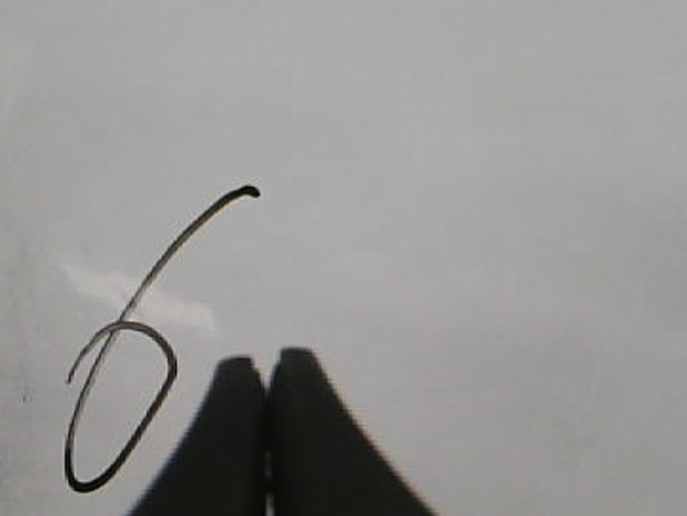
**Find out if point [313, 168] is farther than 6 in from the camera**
Yes.

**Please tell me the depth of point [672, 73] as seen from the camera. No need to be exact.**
0.25 m.

